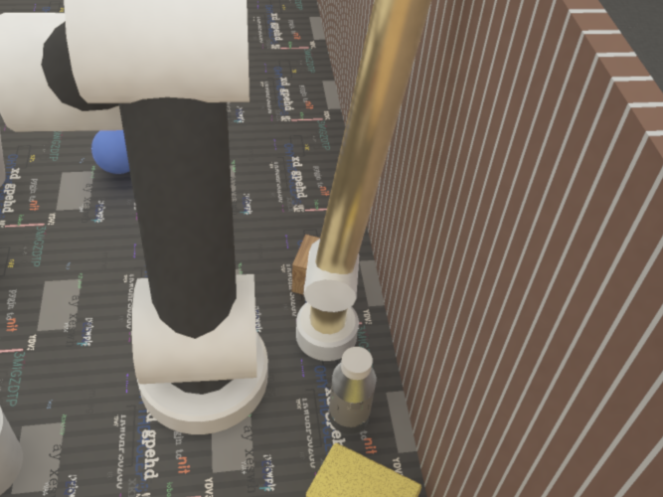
**Does the spot at pixel x=333, y=150 or the sponge at x=361, y=492 sit farther from the camera?**
The spot at pixel x=333, y=150 is further away.

**Tell me which of the ball at x=110, y=151 and the spot at pixel x=233, y=322 sits nearer to the lens.**
The spot at pixel x=233, y=322 is nearer the lens.

**Is the spot at pixel x=399, y=57 further back in the scene than the bottle at x=352, y=391? Return a boolean.**
False

**How far is it from the spot at pixel x=233, y=322 over to the spot at pixel x=563, y=186? Answer in m.**
Approximately 0.40 metres.

**i need the depth for the spot at pixel x=563, y=186
Answer in m.**
Its depth is about 0.41 metres.

